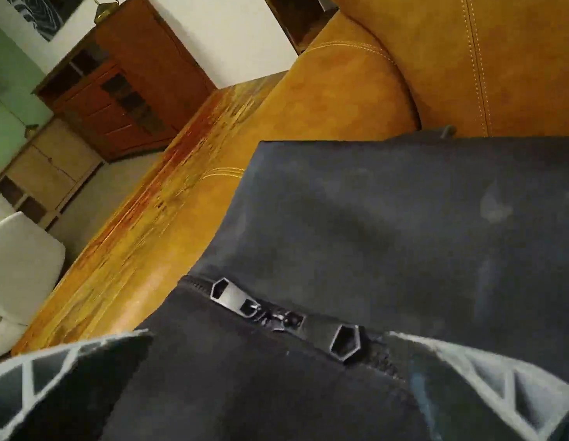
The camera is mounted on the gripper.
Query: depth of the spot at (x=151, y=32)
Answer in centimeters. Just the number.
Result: 219.4
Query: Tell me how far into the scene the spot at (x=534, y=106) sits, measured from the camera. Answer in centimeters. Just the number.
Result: 42.8
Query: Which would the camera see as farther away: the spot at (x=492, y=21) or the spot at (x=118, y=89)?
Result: spot at (x=118, y=89)
